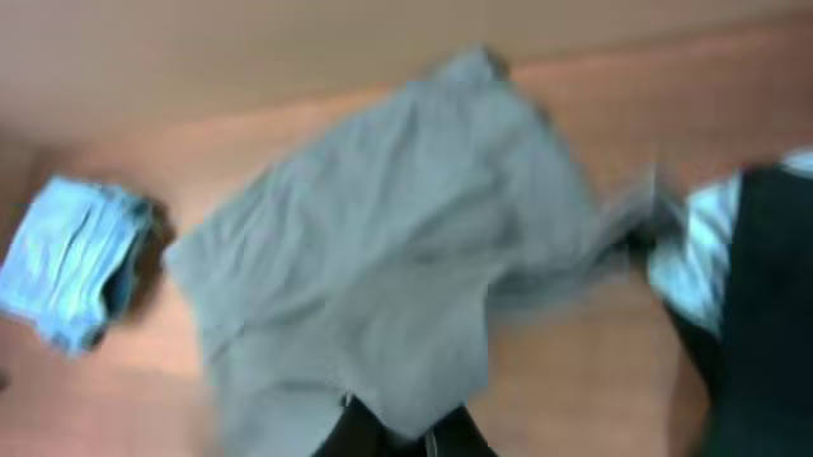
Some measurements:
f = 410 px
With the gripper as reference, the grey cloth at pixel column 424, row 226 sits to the right.
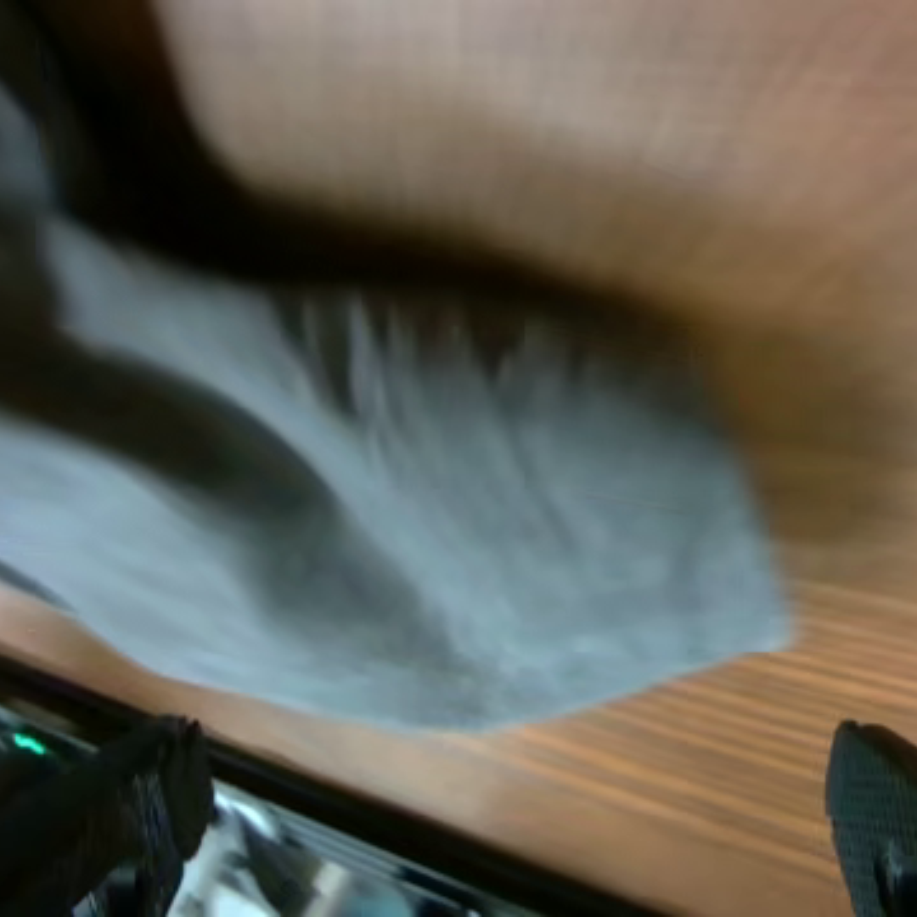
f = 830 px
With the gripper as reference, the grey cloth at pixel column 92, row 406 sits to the left.
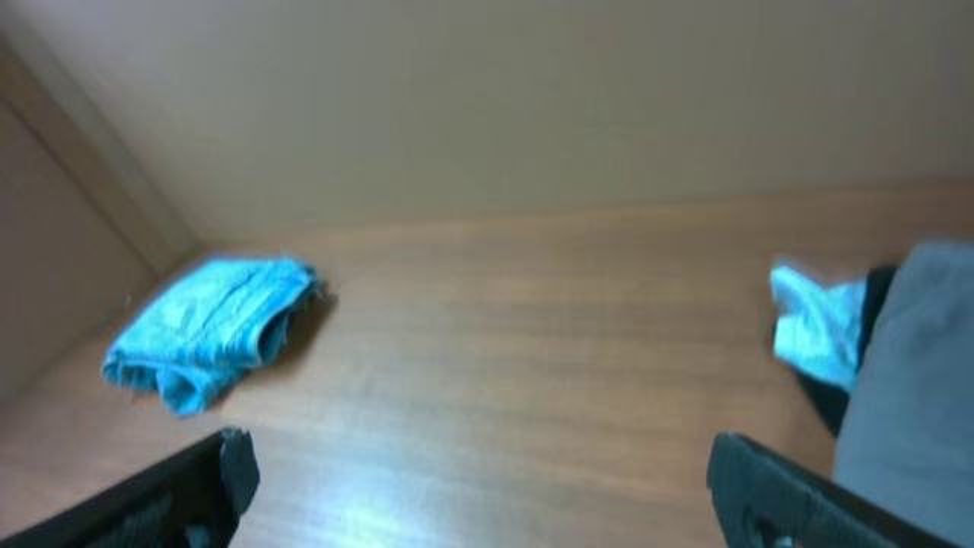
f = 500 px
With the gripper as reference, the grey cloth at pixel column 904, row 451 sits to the right.
